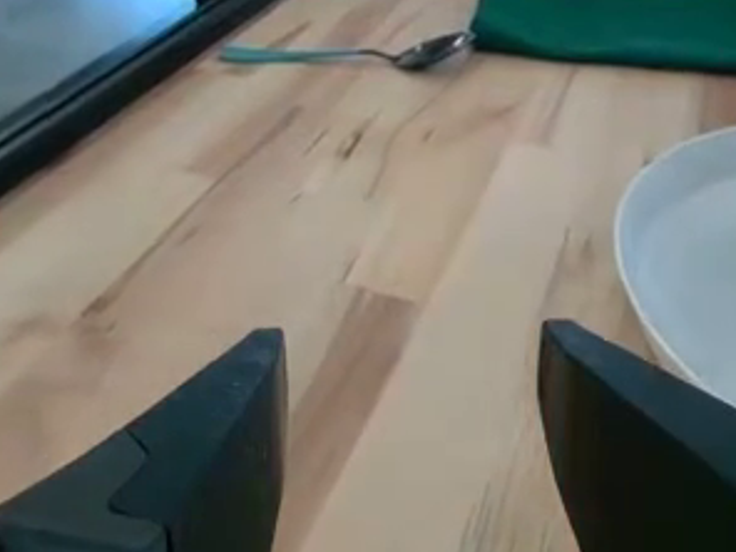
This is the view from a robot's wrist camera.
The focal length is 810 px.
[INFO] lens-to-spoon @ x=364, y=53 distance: 0.539 meters
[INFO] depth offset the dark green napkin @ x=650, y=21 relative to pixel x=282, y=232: 0.180 meters
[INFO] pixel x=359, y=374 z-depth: 0.305 meters
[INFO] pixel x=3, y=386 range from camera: 0.299 meters
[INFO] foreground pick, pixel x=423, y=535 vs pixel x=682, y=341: pixel x=423, y=535
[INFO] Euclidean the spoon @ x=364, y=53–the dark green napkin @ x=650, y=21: 0.201 meters
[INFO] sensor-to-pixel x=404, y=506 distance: 0.260 meters
